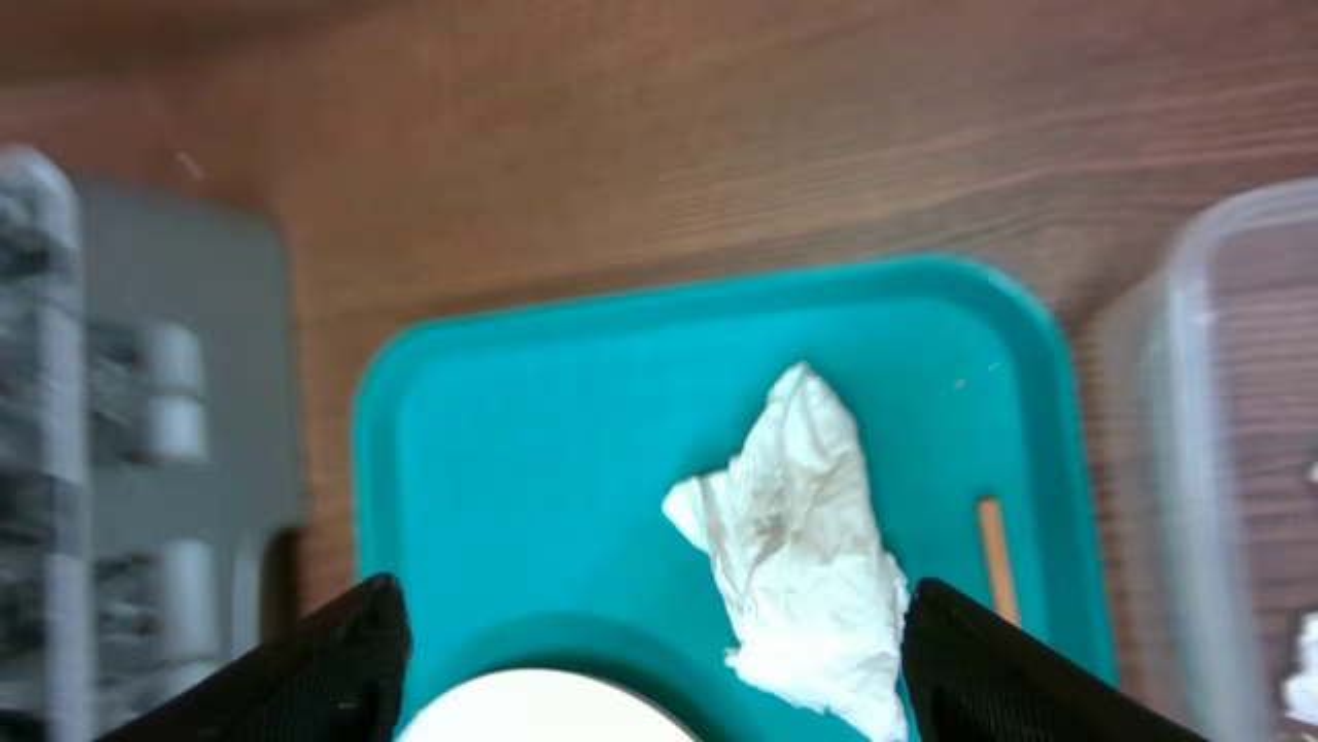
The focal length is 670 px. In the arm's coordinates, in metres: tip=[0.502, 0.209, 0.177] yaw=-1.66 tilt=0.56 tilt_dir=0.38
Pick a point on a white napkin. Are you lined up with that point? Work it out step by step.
White napkin: pixel (775, 514)
Going straight down, the gripper lands at: (773, 488)
Error right in the picture ~ 0.000 m
Error up in the picture ~ -0.010 m
Picture right, in the arm's axes = (cos(yaw), sin(yaw)) = (cos(-1.66), sin(-1.66)) = (-0.089, -0.996)
Picture up, in the arm's axes = (-sin(yaw), cos(yaw)) = (0.996, -0.089)
Move = error right * picture right + error up * picture up = 0.000 * (-0.089, -0.996) + (-0.010) * (0.996, -0.089) = (-0.010, 0.001) m
New position = tip + move = (0.502, 0.209) + (-0.010, 0.001) = (0.492, 0.210) m
Distance to move = sqrt((-0.010)**2 + 0.001**2) = 0.010 m
Lined up (within 0.02 m)? 0.010 < 0.02, so yes
